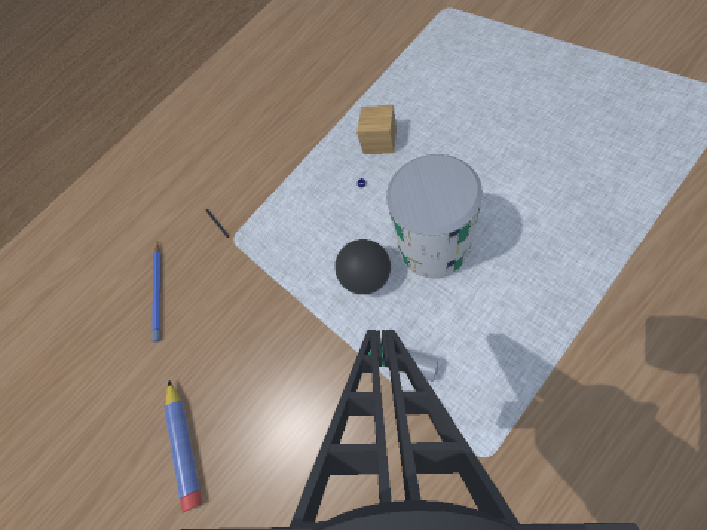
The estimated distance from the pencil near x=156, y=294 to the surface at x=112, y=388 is 0.11 m.
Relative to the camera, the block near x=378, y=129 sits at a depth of 0.39 m.
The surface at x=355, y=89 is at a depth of 0.47 m.
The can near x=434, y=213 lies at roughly 0.25 m from the camera.
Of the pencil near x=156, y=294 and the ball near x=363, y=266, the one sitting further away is the pencil.
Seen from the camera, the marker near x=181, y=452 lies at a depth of 0.33 m.
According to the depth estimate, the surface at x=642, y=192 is 0.33 m from the camera.
